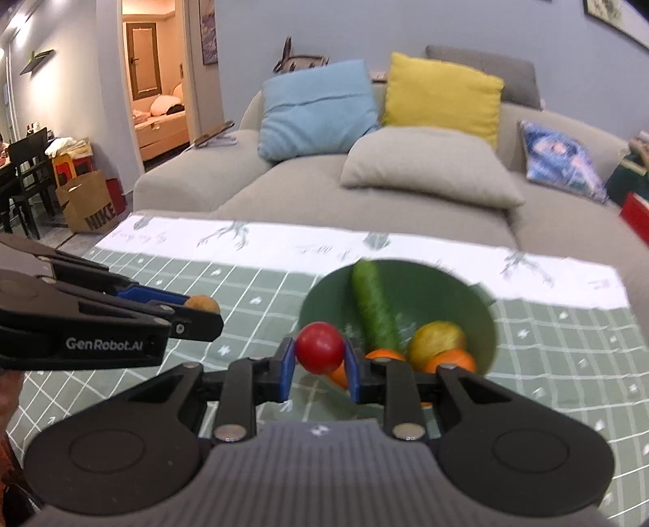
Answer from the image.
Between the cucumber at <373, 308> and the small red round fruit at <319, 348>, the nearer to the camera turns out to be the small red round fruit.
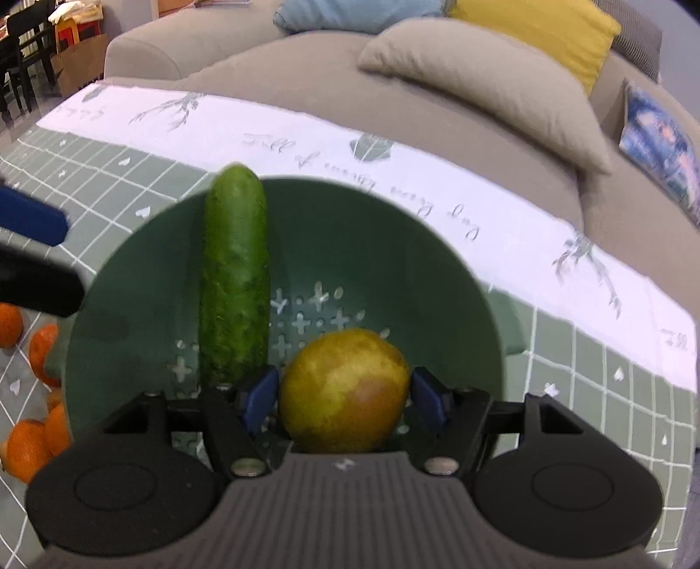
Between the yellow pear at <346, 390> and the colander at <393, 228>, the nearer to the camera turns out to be the yellow pear.
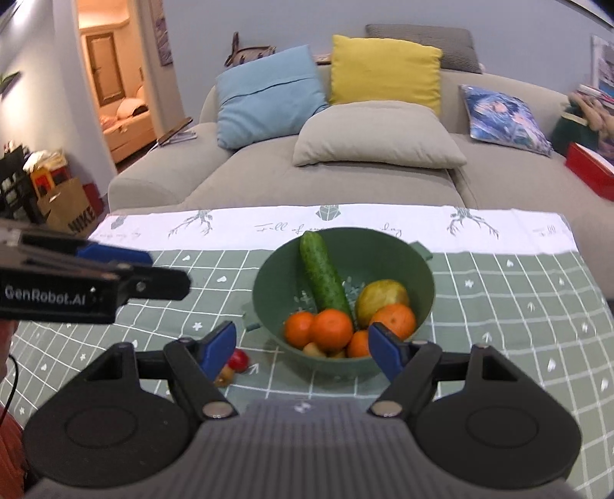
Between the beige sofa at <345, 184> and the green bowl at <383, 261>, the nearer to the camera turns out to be the green bowl.
